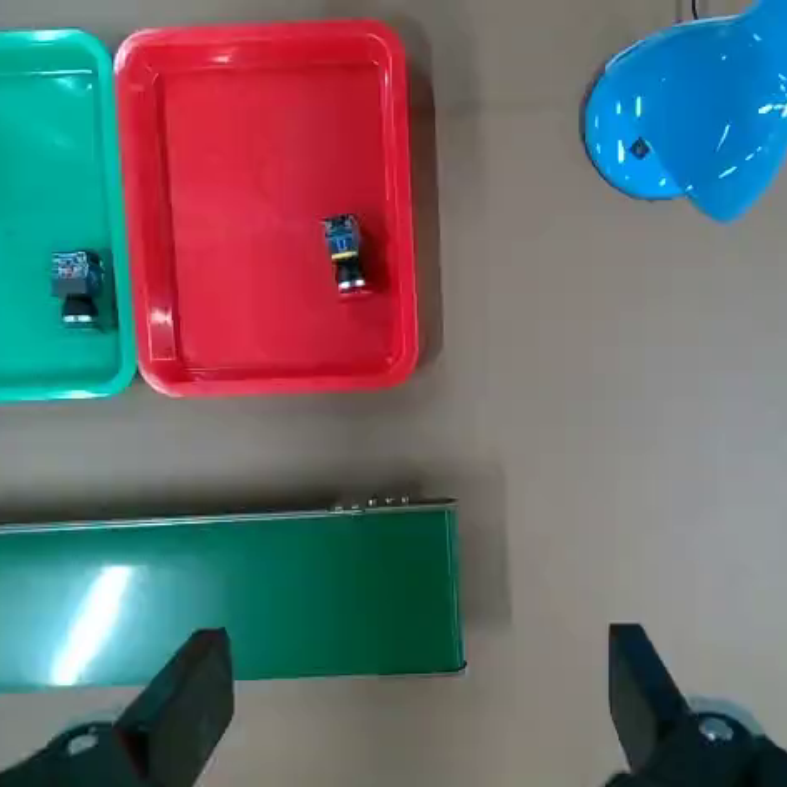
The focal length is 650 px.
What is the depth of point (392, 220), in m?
0.61
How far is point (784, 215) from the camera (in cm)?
62.0
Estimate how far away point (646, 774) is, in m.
0.08
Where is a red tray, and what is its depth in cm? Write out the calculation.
Location: (264, 132)
Edge pixels: (129, 214), (411, 202)
Size in the image = √((411 - 129)² + (214 - 202)²) = 282 px
Actual size ≈ 26.0 cm
Distance = focal length × actual size / size in the image = 650 × 26.0 / 282 = 59.9 cm
